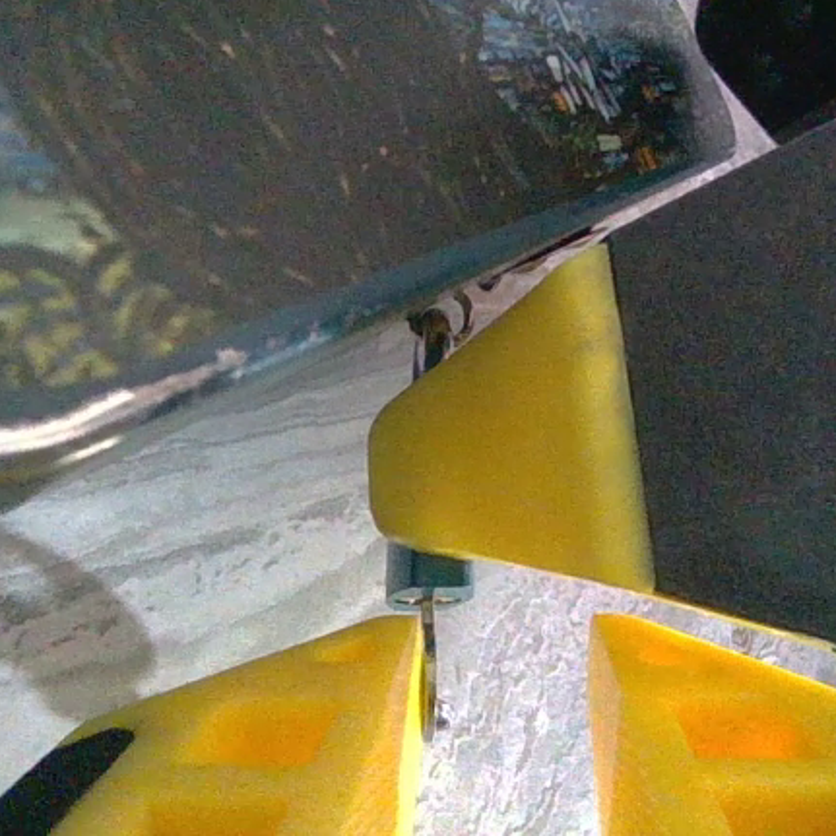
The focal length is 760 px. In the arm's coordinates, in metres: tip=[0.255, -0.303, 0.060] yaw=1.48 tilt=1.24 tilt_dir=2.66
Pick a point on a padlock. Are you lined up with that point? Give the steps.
Padlock: pixel (429, 577)
Going straight down, the gripper lands at: (505, 658)
Error right in the image ~ -0.002 m
Error up in the image ~ 0.013 m
Image right, in the arm's axes = (cos(yaw), sin(yaw)) = (cos(1.48), sin(1.48)) = (0.091, 0.996)
Image up, in the arm's axes = (-sin(yaw), cos(yaw)) = (-0.996, 0.091)
Move = error right * image right + error up * image up = -0.002 * (0.091, 0.996) + 0.013 * (-0.996, 0.091) = (-0.013, -0.001) m
Target = tip + move = (0.255, -0.303) + (-0.013, -0.001) = (0.242, -0.304) m
Distance to move = sqrt((-0.013)**2 + (-0.001)**2) = 0.013 m
Lined up (within 0.02 m)? 0.013 < 0.02, so yes
